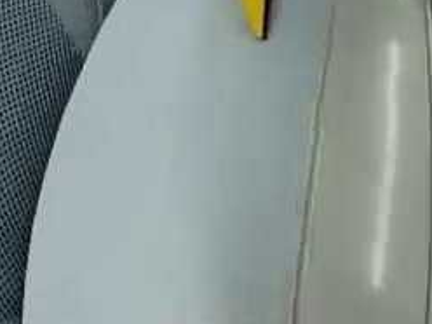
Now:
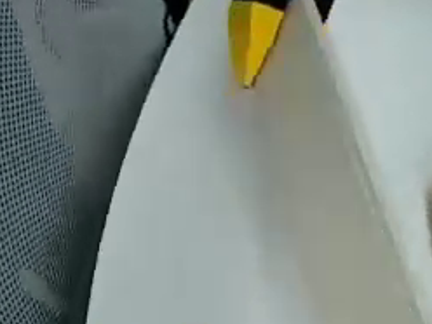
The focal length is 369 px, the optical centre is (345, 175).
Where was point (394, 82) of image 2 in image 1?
out of view
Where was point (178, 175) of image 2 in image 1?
[150, 31]
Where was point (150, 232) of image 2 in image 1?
[109, 98]
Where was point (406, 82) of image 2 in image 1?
out of view
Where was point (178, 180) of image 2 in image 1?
[148, 36]
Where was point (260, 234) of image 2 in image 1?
[234, 78]
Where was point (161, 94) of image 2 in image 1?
out of view
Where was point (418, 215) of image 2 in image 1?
out of view
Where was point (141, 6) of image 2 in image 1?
out of view
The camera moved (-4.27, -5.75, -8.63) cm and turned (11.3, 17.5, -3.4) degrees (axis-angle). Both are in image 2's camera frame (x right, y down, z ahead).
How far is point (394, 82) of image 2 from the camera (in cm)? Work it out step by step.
Same point in image 1: out of view, so can't triangulate
Depth ≈ 34.7 cm
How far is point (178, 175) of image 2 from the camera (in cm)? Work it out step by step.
Same point in image 1: (150, 31)
Lens distortion: too large to triangulate
Depth ≈ 23.7 cm
